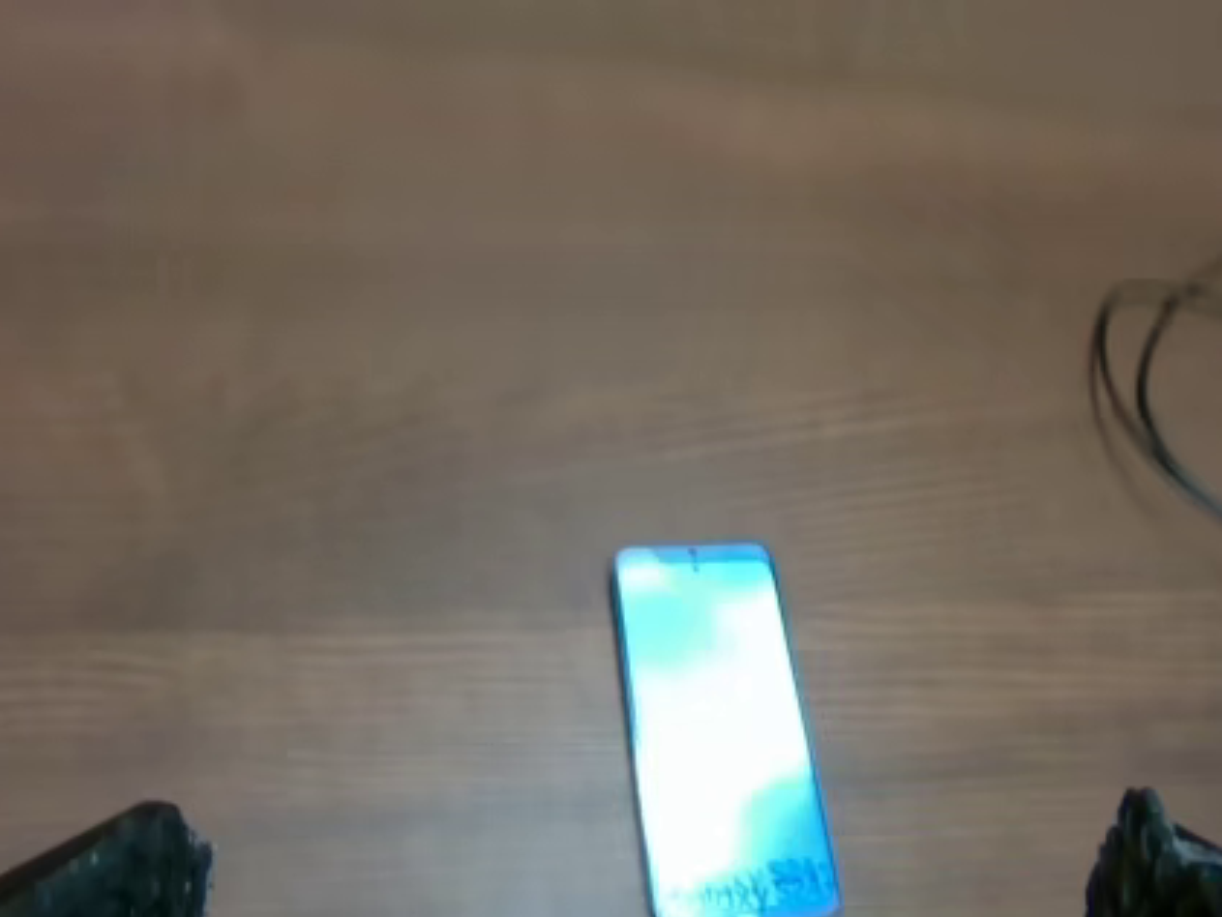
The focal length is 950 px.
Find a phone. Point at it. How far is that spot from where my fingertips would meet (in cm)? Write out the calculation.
Where the fingertips would meet: at (652, 857), depth ≈ 9.5 cm
Phone: at (727, 782), depth ≈ 38.4 cm
Ahead = object depth - fingertip depth = 38.4 - 9.5 = 28.9 cm
Right of the fingertips ≈ 2.7 cm
Down from the fingertips ≈ 7.1 cm
Straight-line distance = sqrt(ahead^2 + right^2 + down^2) = sqrt(28.9^2 + 2.7^2 + 7.1^2) = 29.9 cm
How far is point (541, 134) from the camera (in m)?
0.541
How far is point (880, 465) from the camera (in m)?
0.484
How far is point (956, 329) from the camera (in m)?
0.541
